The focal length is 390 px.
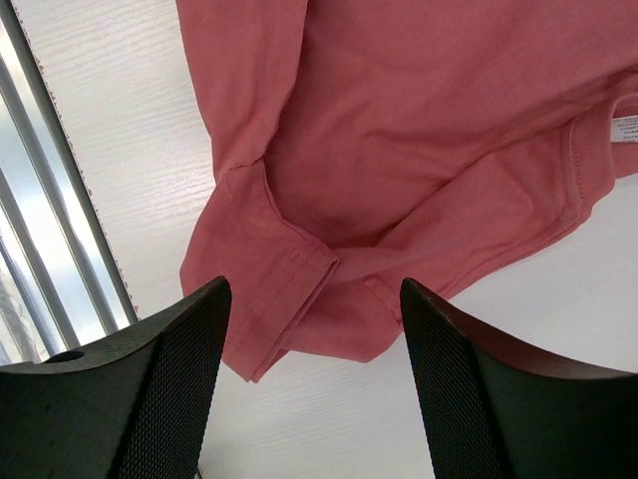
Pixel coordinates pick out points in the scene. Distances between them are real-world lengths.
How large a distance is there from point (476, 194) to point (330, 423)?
0.642ft

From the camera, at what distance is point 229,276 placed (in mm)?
237

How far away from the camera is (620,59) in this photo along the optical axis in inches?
9.05

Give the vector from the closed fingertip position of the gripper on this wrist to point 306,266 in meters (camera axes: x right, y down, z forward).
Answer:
(-0.006, -0.001, 0.085)

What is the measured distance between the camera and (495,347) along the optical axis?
8.3cm

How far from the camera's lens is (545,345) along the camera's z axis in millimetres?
291

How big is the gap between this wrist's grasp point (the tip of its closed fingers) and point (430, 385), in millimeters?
57

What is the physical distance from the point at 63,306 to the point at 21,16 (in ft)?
0.607

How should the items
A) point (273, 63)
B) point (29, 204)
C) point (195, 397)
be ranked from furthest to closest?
point (29, 204), point (273, 63), point (195, 397)

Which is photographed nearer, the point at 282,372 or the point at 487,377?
the point at 487,377

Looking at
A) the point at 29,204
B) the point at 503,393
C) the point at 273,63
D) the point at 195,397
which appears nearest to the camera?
the point at 503,393

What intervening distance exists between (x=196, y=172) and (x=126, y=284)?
3.65 inches

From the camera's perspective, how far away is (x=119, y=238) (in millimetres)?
262

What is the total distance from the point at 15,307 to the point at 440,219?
0.292 m

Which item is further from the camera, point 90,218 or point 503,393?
point 90,218

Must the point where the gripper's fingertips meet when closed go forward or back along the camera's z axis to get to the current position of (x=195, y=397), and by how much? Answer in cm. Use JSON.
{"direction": "back", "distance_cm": 4.0}

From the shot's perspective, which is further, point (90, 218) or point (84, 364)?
point (90, 218)

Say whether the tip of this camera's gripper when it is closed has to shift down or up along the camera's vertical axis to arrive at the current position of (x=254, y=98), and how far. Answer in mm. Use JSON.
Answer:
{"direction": "up", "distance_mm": 101}

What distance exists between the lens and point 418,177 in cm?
25.8

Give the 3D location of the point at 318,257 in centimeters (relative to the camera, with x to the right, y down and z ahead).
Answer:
(-0.1, 1.1, 23.3)

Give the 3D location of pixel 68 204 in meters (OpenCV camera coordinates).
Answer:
(-0.167, -0.023, 0.256)

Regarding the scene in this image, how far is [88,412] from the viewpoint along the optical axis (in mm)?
59

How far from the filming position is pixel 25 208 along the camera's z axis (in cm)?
25.4

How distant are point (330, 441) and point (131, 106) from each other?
0.903 ft

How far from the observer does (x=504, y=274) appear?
0.280 m

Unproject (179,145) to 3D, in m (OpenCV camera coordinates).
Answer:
(-0.092, -0.061, 0.254)

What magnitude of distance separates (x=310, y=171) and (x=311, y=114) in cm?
3.6
